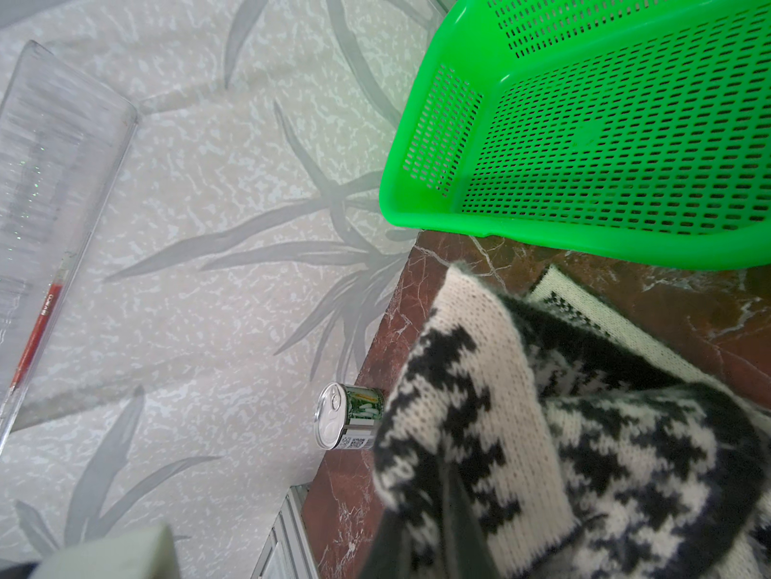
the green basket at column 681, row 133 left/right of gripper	right
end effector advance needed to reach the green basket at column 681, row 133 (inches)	8.4
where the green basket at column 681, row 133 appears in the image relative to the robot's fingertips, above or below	above
